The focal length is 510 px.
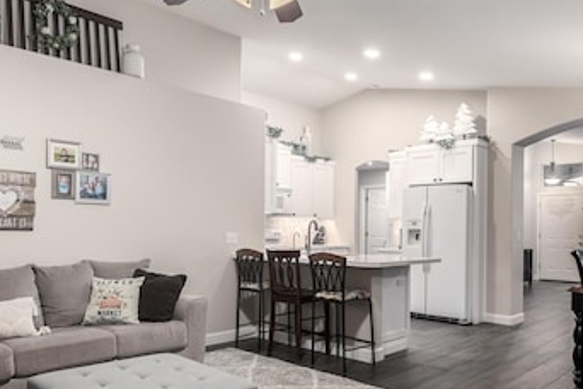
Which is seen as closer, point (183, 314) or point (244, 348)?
point (183, 314)

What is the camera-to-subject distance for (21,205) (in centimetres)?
380

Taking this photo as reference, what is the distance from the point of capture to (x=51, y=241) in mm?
3982

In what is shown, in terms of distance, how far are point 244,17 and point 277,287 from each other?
104 inches

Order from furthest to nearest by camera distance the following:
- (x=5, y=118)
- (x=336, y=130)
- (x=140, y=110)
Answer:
(x=336, y=130), (x=140, y=110), (x=5, y=118)

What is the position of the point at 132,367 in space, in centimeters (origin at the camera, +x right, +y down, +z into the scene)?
(-85, 92, 264)

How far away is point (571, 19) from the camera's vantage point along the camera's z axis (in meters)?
4.14

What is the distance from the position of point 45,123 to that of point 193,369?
8.02 ft

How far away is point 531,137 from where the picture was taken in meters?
6.55

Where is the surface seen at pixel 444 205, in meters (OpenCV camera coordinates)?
(1.92, 0.15, 6.66)

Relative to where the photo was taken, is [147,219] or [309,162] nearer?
[147,219]

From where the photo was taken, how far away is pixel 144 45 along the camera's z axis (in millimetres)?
4954

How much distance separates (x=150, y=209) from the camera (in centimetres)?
467

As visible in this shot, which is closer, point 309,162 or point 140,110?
point 140,110

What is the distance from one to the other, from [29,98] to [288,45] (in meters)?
2.87

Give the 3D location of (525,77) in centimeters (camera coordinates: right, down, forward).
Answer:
(261, -130, 603)

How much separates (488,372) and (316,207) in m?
4.09

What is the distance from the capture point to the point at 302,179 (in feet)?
25.3

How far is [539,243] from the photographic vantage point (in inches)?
478

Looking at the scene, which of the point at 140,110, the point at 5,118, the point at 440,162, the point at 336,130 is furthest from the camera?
the point at 336,130

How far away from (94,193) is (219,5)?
6.88 ft

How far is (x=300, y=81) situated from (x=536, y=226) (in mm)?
7611

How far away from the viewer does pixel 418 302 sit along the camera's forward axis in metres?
6.83
